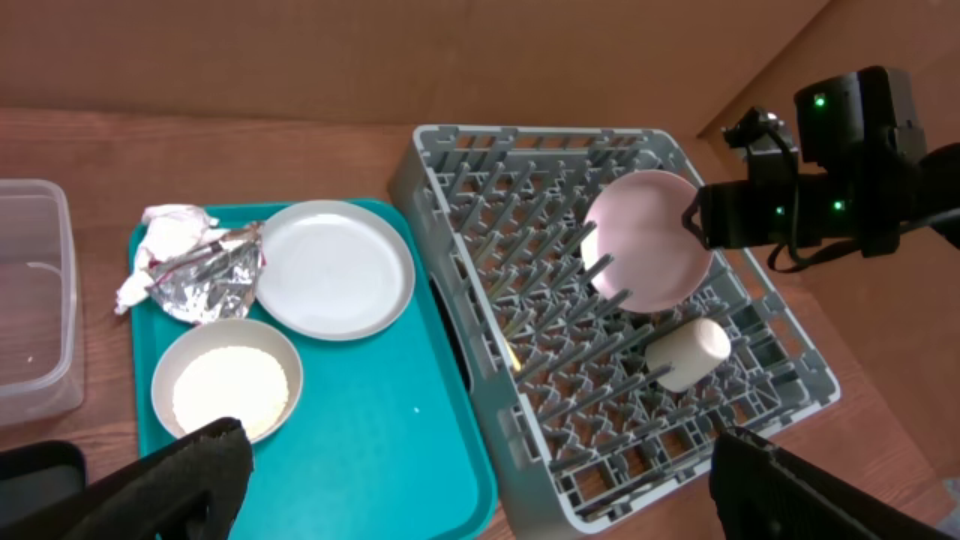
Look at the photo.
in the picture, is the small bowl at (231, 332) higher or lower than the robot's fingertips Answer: higher
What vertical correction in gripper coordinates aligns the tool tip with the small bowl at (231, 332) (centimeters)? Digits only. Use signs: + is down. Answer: 18.4
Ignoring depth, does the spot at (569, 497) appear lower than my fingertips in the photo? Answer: yes
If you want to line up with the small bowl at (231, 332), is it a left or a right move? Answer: left
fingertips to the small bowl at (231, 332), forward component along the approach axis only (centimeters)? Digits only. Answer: 31.9
